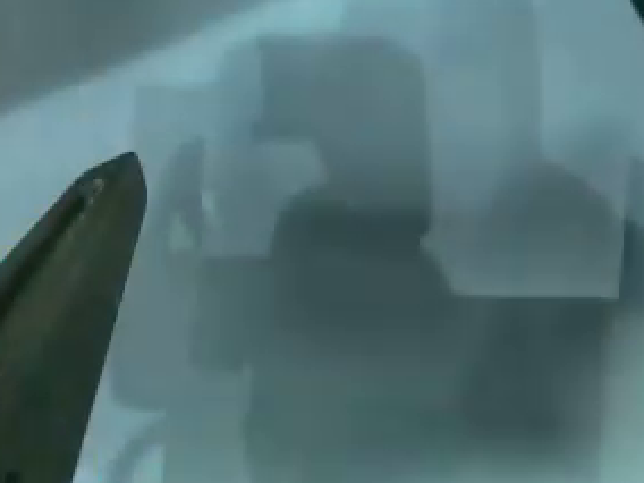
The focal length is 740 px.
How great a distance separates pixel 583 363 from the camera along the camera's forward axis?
0.505 ft

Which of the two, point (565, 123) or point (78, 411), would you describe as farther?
point (565, 123)

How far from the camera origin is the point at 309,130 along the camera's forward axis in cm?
17.4

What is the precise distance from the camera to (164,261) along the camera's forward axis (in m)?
0.17

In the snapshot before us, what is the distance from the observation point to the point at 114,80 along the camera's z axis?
0.602ft

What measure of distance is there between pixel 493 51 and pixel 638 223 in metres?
0.05

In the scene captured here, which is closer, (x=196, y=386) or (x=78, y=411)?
(x=78, y=411)

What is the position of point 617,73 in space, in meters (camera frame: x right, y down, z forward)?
(0.069, -0.039, 0.166)

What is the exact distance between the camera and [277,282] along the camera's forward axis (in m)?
0.17

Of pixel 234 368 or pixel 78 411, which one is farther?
pixel 234 368

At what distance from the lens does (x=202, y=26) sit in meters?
0.18

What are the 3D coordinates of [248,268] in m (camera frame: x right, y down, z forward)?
(-0.016, 0.006, 0.169)

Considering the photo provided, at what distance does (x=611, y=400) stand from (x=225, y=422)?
0.267 ft

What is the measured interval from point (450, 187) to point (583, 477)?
67 millimetres

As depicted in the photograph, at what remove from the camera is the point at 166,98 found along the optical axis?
181 mm

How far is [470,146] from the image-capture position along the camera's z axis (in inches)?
6.59

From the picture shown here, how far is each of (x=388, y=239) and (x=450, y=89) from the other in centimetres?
3.8

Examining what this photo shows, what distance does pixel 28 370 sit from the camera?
8.7cm

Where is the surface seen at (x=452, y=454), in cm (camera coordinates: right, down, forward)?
(2.7, 4.4, 15.4)

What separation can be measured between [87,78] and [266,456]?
100 millimetres

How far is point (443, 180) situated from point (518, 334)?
0.04 m
